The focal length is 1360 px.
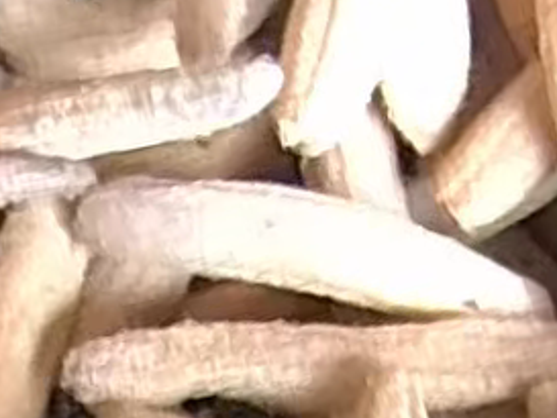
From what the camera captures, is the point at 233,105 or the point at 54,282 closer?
the point at 233,105

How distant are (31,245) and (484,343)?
0.314 m

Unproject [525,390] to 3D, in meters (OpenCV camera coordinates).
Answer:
(0.159, 0.117, 0.881)

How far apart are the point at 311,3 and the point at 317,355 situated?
0.222 meters

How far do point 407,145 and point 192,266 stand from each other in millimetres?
201

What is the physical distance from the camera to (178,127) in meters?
0.861

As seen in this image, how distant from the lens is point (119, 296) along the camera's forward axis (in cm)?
96.3

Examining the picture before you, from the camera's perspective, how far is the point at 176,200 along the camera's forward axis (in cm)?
92.2

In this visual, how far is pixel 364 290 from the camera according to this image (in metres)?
0.908

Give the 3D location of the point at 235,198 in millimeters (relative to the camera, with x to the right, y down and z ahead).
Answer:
(-29, -7, 910)

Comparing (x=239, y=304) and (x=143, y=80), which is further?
(x=239, y=304)

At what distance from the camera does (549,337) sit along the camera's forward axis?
0.915 m

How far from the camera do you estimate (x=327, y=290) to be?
917mm

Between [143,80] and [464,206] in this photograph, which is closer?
[143,80]

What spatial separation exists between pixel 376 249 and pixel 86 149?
20.7 centimetres

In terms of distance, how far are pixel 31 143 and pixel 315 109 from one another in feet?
0.715

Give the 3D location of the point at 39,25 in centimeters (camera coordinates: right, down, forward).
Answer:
(-18.9, -14.5, 107.4)

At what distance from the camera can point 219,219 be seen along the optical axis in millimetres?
913

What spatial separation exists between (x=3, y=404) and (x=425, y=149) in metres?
0.355

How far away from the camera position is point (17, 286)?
0.907m

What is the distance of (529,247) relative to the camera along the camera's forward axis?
3.976ft
